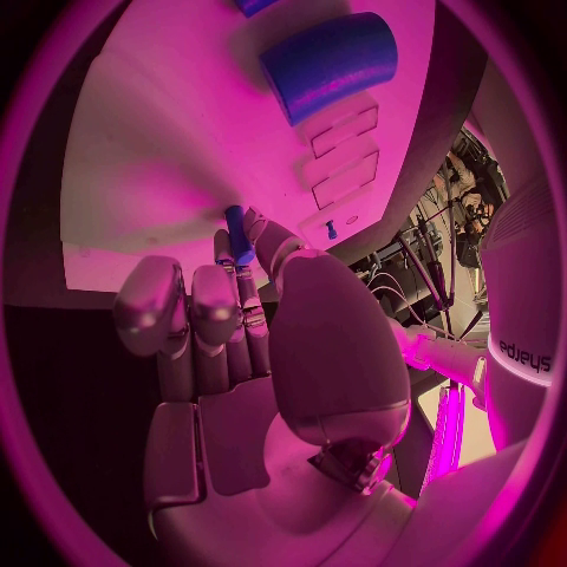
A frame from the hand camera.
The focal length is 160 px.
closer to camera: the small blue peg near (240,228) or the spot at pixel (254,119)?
spot at pixel (254,119)
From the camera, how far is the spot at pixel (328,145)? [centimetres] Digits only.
9.8
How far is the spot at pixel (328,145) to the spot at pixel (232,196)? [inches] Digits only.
3.4
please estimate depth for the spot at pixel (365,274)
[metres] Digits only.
1.422
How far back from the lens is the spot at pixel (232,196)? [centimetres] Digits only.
12.7
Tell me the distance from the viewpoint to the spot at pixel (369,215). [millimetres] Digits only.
261
